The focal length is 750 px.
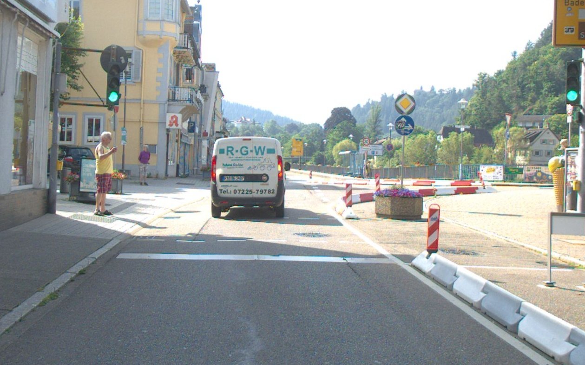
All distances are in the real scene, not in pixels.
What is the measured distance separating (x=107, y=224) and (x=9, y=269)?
5.91 metres

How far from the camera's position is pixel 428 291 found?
854 centimetres

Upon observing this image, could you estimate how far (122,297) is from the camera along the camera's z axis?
7804mm

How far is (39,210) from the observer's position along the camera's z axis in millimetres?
14541

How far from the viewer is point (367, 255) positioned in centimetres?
1131

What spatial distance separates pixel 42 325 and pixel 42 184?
29.8 ft

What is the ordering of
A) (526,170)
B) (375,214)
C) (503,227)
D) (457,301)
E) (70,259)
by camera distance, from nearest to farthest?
(457,301) → (70,259) → (503,227) → (375,214) → (526,170)

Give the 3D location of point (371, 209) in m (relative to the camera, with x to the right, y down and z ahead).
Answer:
(2.18, 0.72, 21.10)

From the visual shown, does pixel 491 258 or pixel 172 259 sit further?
pixel 491 258

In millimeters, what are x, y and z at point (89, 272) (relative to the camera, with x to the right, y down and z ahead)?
(-2541, 1073, 9293)

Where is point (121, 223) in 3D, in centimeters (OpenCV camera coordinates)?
(-346, 81, 1511)

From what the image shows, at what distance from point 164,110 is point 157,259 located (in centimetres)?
3125

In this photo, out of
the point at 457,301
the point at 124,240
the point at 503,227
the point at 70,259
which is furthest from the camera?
the point at 503,227

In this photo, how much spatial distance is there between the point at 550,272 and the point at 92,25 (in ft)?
115

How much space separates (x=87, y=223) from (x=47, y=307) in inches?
295

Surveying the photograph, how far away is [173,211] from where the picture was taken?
1964 cm

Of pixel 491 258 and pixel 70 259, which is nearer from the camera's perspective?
pixel 70 259

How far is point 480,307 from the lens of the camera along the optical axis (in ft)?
25.5

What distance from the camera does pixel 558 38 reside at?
52.1ft

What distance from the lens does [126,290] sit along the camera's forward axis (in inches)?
321

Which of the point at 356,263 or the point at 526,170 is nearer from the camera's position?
the point at 356,263

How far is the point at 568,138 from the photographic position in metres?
18.4

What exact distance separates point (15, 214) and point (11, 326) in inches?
280
